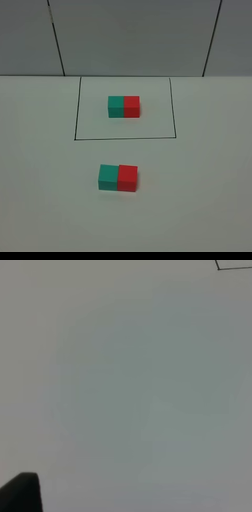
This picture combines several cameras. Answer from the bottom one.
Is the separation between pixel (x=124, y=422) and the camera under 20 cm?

No

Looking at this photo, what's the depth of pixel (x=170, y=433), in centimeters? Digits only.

32

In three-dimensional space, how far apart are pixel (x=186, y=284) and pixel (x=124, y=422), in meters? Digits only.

0.24

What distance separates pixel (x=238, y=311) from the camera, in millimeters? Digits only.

403

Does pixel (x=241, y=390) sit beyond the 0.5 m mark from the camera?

No

